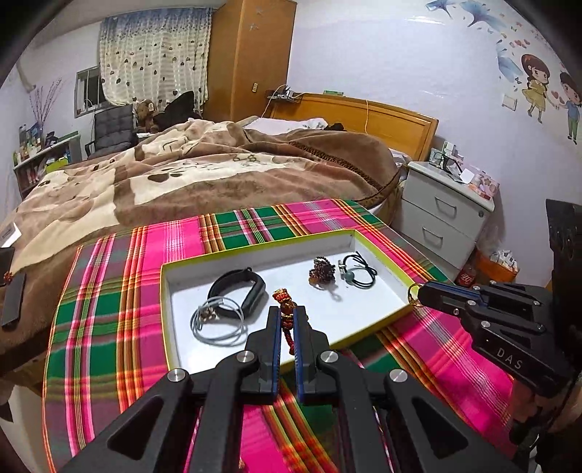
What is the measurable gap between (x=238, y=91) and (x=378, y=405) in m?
2.12

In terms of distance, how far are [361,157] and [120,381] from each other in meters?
0.99

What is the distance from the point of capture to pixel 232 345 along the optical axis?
200mm

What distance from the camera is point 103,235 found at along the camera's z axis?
0.40m

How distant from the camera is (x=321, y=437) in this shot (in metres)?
0.14

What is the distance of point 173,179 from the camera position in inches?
25.06

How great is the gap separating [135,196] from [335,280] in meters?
0.64

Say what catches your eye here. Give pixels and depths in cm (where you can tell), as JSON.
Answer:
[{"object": "dark bead bracelet", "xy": [322, 271]}, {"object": "white nightstand", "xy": [444, 211], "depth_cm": 72.9}, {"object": "green bead", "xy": [350, 274], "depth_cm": 28.3}, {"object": "red braided cord bracelet", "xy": [286, 309]}, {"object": "black band", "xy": [238, 287]}, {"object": "brown blanket", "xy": [218, 164], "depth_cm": 80.2}]

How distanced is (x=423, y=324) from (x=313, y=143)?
927 millimetres

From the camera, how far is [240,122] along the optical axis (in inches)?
64.76

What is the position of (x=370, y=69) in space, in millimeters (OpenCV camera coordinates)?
(560, -1268, 1065)

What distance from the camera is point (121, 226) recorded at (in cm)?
43.7

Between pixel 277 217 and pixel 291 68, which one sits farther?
pixel 291 68

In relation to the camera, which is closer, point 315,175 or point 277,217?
point 277,217

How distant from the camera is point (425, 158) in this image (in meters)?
0.99

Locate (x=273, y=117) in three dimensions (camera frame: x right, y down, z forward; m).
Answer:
(-0.141, -1.301, 1.842)

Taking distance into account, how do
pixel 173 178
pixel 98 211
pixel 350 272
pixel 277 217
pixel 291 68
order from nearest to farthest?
pixel 350 272 → pixel 277 217 → pixel 98 211 → pixel 173 178 → pixel 291 68

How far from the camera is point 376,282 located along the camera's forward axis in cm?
29.4
